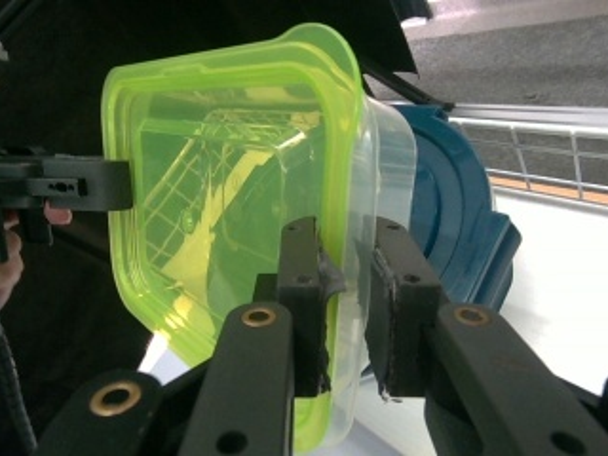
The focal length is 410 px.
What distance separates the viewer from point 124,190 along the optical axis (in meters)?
0.193

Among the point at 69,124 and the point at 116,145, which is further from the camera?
the point at 69,124

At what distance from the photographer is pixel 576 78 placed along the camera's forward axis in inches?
50.34

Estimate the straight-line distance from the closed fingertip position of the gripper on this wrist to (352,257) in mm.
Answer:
25

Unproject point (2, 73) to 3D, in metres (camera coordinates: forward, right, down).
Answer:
(0.944, -0.692, -0.357)

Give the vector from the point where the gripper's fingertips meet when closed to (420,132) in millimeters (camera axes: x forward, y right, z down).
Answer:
(88, 48, -53)

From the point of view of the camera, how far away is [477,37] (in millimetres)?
1613

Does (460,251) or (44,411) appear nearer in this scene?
(460,251)

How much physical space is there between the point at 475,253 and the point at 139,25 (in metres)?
1.255

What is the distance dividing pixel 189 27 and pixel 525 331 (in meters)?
1.334

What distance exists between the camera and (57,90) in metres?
1.037

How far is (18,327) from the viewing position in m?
1.107

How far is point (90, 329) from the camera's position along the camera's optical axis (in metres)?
1.258

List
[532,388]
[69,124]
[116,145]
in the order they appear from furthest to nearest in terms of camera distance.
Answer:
1. [69,124]
2. [116,145]
3. [532,388]

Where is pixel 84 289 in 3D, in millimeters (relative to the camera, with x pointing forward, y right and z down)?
(1219, -649, 183)

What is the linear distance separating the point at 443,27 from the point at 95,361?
182.4 centimetres

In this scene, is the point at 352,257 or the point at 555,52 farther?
the point at 555,52

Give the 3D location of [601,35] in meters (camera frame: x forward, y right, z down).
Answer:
(1.305, 0.950, -0.617)

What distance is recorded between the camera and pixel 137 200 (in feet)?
0.701

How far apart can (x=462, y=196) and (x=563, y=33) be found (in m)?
1.605

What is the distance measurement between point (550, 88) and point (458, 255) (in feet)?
4.755

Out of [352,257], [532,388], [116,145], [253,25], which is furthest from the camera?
[253,25]

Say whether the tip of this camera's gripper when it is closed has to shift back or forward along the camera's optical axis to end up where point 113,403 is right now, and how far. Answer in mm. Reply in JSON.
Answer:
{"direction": "back", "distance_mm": 58}

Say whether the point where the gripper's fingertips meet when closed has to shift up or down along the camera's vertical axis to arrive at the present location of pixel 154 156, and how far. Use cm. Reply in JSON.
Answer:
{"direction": "up", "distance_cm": 3.8}

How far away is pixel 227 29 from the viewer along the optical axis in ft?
4.323

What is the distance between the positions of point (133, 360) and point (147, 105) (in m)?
1.411

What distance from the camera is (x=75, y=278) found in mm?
1194
